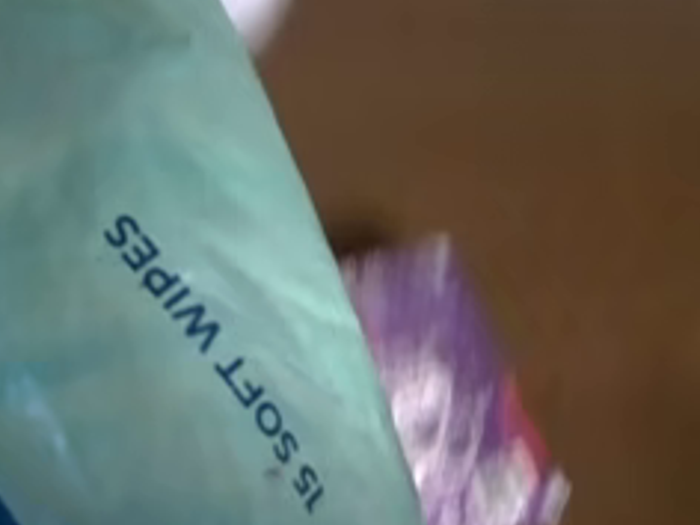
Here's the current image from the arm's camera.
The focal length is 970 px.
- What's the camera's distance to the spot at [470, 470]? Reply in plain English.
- Around 374 millimetres.
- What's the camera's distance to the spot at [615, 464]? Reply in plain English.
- Around 484 millimetres.
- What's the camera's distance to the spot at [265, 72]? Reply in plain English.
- Around 462 millimetres.
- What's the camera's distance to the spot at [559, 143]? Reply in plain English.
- Around 539 millimetres.
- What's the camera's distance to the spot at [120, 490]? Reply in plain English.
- Around 69 millimetres.
